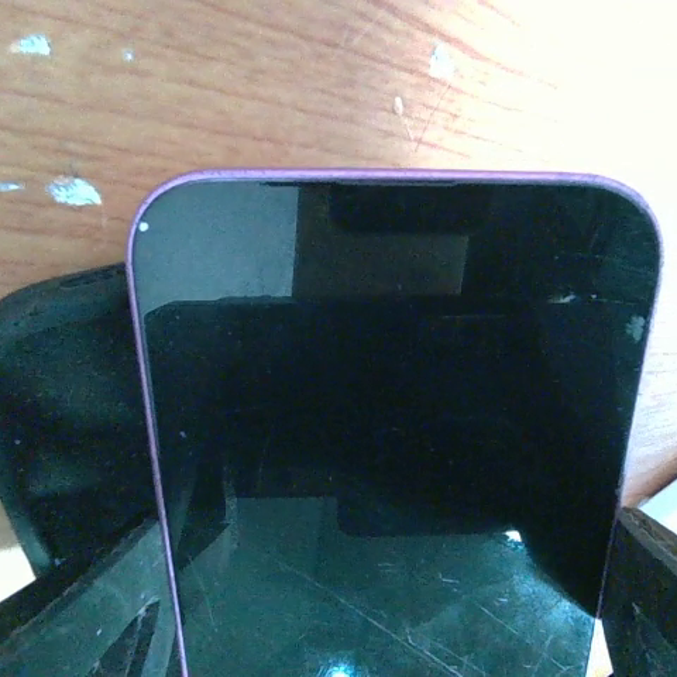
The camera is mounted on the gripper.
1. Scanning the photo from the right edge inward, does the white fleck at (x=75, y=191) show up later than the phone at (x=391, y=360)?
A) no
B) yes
B
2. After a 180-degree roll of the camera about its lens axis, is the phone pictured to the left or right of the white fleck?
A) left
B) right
A
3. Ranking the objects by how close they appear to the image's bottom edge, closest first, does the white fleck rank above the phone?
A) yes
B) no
B
